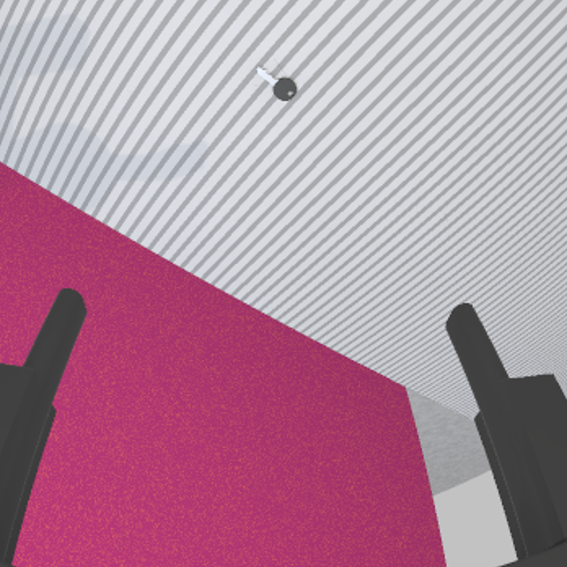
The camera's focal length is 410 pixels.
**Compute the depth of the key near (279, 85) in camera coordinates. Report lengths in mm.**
About 285 millimeters from the camera.

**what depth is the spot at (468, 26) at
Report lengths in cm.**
That's 25.8 centimeters.

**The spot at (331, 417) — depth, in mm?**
Estimated at 943 millimeters.

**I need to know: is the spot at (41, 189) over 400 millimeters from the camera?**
yes

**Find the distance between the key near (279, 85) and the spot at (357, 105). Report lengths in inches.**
That's roughly 2.6 inches.

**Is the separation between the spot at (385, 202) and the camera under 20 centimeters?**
no

